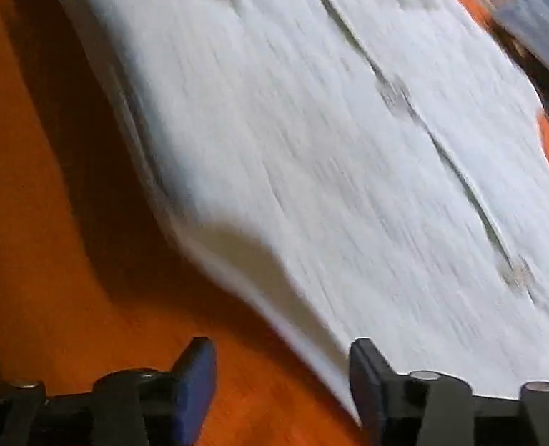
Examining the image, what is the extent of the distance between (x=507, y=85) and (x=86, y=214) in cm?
49.3

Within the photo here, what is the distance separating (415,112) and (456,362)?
200 mm

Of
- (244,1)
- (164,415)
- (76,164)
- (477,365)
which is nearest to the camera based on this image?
(164,415)

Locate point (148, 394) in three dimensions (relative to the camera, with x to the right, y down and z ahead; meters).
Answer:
(-0.023, 0.032, 0.094)

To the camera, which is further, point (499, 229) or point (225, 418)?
point (499, 229)

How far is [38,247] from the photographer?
21.8 centimetres

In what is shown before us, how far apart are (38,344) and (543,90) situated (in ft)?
2.50

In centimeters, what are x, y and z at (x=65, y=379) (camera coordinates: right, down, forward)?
(-8.7, 6.5, 20.3)

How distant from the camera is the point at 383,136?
1.162ft

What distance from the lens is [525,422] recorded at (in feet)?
0.25

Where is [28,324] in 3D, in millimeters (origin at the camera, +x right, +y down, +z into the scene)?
(-104, 42, 205)

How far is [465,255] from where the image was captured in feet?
1.11

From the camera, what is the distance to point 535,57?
0.72 meters

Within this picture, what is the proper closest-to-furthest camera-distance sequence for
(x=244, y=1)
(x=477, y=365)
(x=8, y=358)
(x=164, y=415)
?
(x=164, y=415) < (x=8, y=358) < (x=477, y=365) < (x=244, y=1)

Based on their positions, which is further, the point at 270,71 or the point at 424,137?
the point at 424,137

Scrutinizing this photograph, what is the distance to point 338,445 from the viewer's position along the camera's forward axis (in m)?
0.23

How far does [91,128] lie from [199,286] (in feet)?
0.31

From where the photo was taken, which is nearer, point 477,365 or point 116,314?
point 116,314

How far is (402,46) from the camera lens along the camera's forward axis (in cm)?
44.9

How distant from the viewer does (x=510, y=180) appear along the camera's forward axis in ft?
1.42

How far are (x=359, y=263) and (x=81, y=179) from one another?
0.15 metres

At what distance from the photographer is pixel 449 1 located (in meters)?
0.58

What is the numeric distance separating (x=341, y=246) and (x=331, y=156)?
0.204 feet
